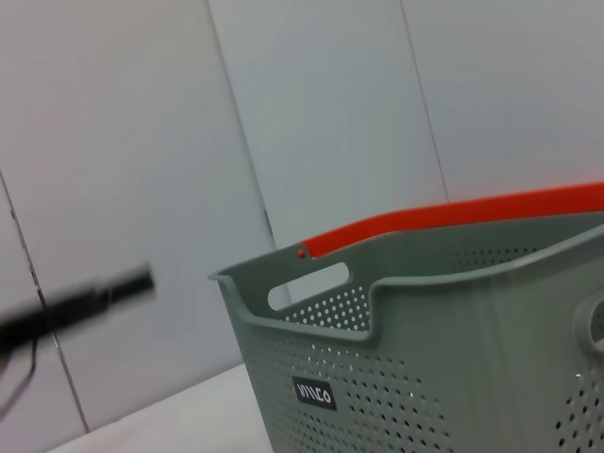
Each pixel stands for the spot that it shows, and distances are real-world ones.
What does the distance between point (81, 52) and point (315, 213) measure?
0.420 m

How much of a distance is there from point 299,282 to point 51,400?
411 millimetres

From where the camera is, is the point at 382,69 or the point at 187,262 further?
the point at 187,262

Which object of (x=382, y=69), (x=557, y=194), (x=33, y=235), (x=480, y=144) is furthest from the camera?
(x=33, y=235)

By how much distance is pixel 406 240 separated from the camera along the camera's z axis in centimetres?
66.6

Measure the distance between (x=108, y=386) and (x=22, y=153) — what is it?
0.361m

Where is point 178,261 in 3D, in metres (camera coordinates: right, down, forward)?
(-0.206, 0.054, 0.910)

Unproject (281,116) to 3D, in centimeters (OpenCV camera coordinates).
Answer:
(-4.0, -16.7, 85.5)

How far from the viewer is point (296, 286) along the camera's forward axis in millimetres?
978

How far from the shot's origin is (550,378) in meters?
0.303

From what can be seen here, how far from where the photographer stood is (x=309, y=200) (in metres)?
0.859

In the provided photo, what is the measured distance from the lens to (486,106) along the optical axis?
0.562 metres

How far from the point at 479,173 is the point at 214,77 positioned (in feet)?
1.694

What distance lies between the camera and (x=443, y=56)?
1.938ft

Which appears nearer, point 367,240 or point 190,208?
point 367,240

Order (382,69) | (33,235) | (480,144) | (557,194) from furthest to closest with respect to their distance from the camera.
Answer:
(33,235) → (382,69) → (480,144) → (557,194)

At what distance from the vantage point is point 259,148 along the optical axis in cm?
93.3

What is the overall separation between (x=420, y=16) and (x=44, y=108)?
21.61 inches

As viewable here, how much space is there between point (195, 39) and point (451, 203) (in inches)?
21.11

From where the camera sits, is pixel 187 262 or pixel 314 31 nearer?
pixel 314 31

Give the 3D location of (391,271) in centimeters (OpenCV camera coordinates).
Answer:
(9.9, 5.2, 68.2)

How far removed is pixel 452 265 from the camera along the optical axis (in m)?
0.625

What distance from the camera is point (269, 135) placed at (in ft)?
2.937
